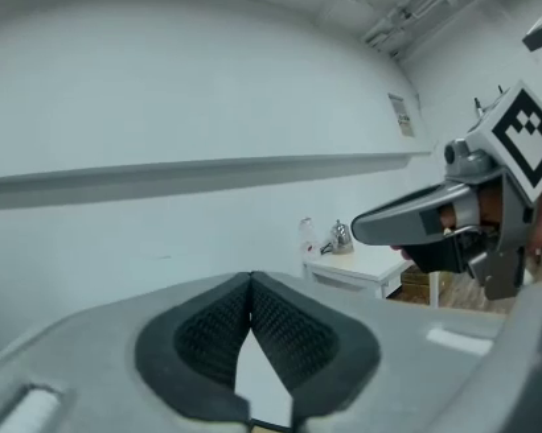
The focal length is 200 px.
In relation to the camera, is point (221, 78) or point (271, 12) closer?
point (221, 78)

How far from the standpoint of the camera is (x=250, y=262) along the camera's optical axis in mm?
1240

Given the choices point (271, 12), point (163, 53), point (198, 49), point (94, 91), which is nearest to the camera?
point (94, 91)

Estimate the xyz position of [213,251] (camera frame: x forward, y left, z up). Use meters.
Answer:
(1.143, 0.332, -0.211)

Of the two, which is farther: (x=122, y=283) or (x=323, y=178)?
(x=323, y=178)

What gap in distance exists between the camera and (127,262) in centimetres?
93.2

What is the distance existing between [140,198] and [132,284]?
479 millimetres

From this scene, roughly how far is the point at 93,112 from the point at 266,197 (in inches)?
44.88

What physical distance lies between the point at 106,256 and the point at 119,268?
0.097 m

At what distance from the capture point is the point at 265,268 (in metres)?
1.279

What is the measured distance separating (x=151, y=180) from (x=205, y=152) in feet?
1.171

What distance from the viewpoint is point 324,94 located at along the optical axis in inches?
55.76

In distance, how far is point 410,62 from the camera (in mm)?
2102

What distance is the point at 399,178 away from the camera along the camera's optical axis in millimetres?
2036

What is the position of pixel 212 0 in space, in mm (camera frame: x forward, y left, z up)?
(995, 444, 1731)

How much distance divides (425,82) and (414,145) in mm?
1136

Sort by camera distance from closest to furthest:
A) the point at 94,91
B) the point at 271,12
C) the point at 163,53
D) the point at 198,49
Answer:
1. the point at 94,91
2. the point at 163,53
3. the point at 198,49
4. the point at 271,12

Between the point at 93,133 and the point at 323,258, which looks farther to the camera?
the point at 323,258

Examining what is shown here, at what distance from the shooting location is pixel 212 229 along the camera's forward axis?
1.143 m

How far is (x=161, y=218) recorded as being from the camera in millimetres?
1018

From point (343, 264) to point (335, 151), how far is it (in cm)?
80.1

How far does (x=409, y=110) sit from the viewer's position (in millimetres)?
2131

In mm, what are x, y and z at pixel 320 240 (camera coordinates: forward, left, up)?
(1478, -364, -184)
